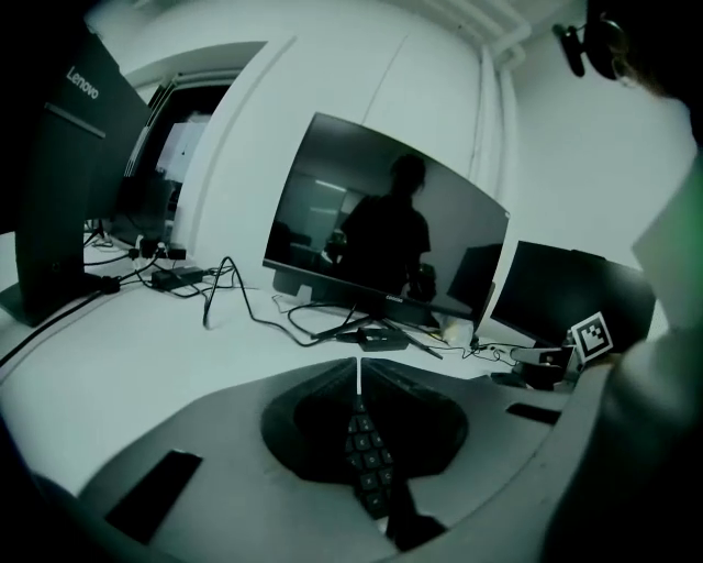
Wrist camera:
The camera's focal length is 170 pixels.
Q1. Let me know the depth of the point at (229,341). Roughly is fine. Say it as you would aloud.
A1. twenty-two centimetres

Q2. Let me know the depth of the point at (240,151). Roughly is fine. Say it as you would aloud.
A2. forty-two centimetres

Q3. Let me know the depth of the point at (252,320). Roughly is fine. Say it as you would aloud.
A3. thirty centimetres

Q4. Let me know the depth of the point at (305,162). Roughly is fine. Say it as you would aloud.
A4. twenty-nine centimetres

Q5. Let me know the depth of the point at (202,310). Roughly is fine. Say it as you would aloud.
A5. twenty-six centimetres

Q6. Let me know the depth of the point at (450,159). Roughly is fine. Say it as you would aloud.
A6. fifty-six centimetres

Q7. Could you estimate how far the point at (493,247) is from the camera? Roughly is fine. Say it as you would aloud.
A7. forty centimetres

